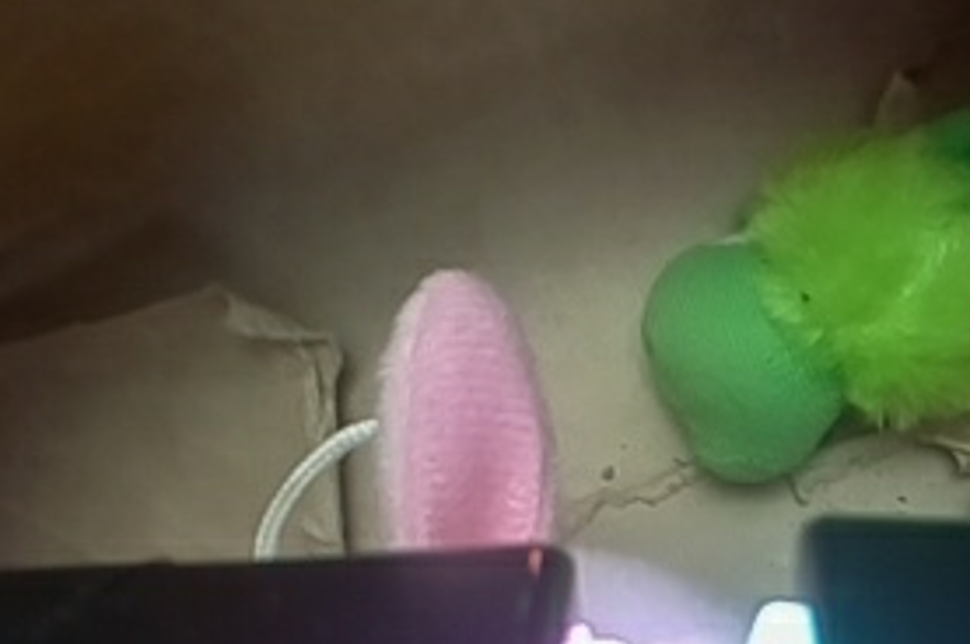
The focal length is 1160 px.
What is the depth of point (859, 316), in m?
0.17
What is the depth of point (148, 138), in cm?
19.6
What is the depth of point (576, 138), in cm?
21.3
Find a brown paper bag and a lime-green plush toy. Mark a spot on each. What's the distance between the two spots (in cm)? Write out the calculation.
Brown paper bag: at (302, 1), depth ≈ 18.0 cm
Lime-green plush toy: at (880, 288), depth ≈ 16.4 cm
Difference in the image plane ≈ 9.7 cm
Depth difference = 18.0 − 16.4 = 1.6 cm
Total distance = √(difference in the image plane² + depth difference²) = √(9.7² + 1.6²) = 9.8 cm
